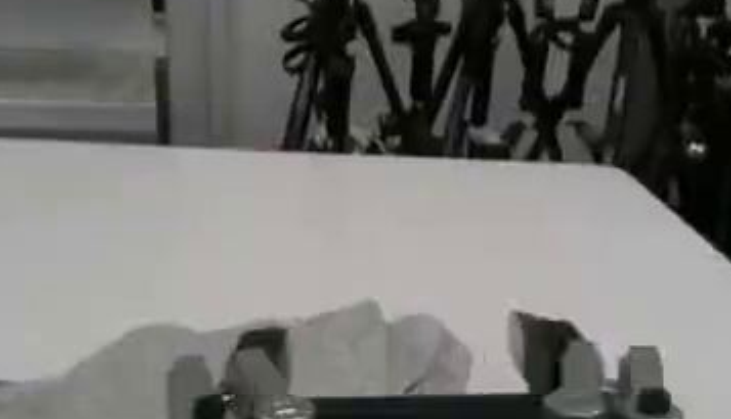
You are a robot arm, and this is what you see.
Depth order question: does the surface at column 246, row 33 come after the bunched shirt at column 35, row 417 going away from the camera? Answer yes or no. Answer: yes
